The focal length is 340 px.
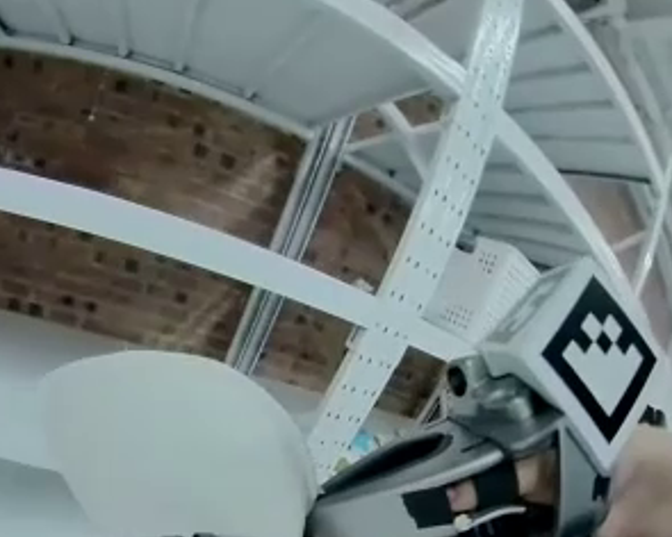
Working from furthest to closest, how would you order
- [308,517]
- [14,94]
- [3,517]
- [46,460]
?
[14,94], [3,517], [46,460], [308,517]

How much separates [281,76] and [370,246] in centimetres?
71.3

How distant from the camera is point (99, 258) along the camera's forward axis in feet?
3.028

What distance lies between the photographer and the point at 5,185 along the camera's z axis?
31.5 centimetres

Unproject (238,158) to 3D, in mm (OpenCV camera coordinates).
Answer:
(-287, -361, 1108)

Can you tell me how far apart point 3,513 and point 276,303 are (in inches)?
42.10

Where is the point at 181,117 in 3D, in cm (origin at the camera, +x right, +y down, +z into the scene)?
(-42.7, -48.8, 100.3)

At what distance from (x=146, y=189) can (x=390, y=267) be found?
30.52 inches

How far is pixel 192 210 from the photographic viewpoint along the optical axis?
1055mm

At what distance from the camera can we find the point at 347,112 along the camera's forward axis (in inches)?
36.45

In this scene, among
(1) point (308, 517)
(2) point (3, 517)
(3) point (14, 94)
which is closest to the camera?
(1) point (308, 517)

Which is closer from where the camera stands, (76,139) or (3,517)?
(3,517)

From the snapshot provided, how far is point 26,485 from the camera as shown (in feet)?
1.828

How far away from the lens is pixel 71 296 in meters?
0.888

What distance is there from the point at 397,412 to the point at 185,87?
1.568m

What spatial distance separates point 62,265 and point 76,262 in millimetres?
46

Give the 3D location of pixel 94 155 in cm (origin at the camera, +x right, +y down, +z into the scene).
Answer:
(-66.9, -38.7, 88.6)

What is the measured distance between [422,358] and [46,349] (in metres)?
1.523

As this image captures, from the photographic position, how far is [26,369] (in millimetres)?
535

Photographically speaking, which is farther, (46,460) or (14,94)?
(14,94)

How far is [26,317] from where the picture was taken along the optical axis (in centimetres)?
75.8

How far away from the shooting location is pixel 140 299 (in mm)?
1005

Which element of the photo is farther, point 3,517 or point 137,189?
point 137,189
